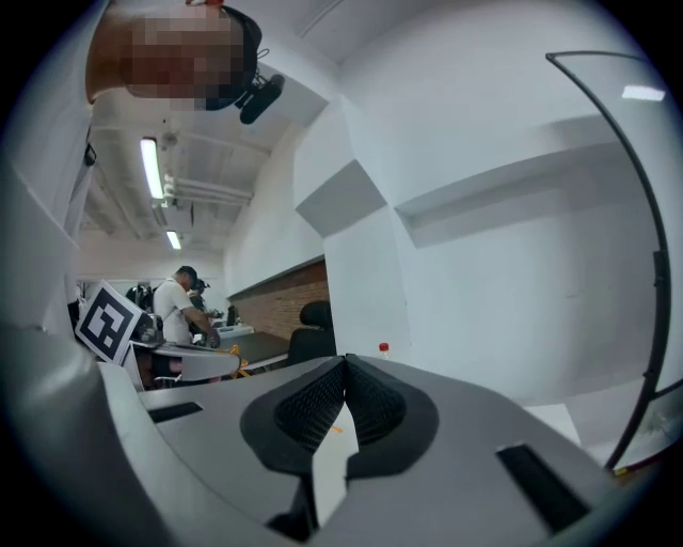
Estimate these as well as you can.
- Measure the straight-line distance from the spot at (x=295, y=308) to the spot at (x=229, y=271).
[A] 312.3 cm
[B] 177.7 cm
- A
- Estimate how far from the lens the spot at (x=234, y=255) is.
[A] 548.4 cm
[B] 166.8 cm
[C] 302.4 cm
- C
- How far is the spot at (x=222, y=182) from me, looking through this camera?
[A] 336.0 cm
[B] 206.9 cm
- B
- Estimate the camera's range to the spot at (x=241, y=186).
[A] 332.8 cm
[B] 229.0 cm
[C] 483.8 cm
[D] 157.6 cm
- B
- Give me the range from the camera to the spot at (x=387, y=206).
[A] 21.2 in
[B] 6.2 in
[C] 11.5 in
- A
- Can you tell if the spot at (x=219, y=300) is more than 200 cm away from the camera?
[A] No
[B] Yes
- B
